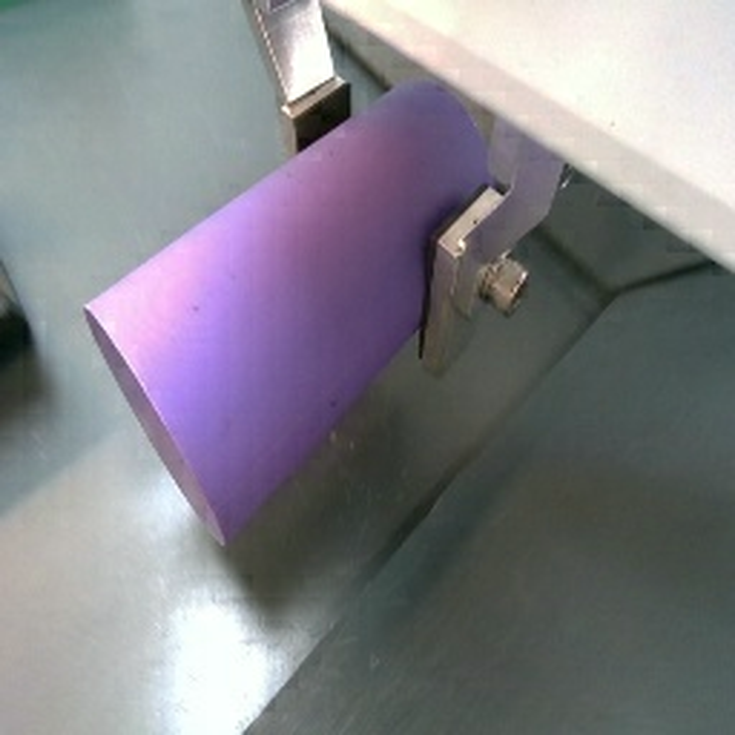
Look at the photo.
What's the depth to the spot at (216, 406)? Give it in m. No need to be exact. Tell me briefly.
0.09 m.
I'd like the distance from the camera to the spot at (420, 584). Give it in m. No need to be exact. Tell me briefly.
0.13 m or so.
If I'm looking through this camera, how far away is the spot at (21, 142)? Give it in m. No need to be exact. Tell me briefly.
About 0.22 m.
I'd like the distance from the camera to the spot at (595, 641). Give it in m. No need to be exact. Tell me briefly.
Estimated at 0.09 m.
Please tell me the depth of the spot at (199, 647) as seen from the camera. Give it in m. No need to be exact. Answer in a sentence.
It's roughly 0.14 m from the lens.
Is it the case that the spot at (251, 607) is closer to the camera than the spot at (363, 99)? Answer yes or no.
Yes.
